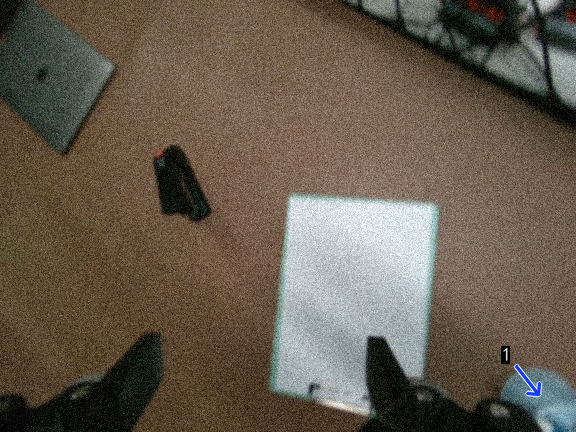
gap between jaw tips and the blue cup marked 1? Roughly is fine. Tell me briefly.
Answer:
Around 39 centimeters to the blue cup marked 1.
